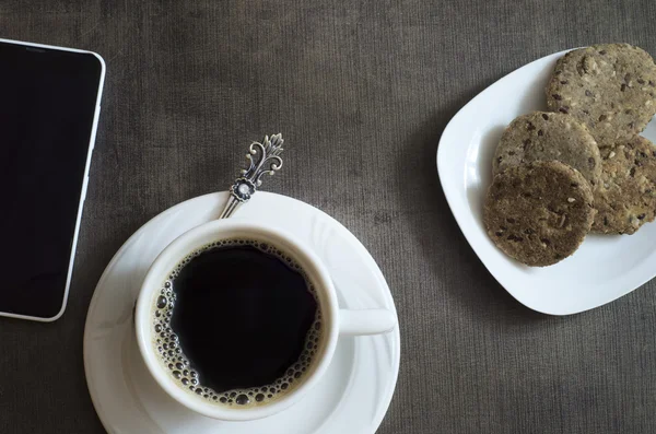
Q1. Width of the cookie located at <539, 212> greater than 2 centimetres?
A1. Yes

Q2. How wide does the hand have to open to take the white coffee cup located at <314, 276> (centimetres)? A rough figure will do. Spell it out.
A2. Eight centimetres

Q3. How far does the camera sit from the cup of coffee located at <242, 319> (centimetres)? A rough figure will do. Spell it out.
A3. Forty-one centimetres

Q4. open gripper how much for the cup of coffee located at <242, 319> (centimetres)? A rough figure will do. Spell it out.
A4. Nine centimetres

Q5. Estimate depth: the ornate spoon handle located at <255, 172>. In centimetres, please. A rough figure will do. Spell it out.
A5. Forty-four centimetres

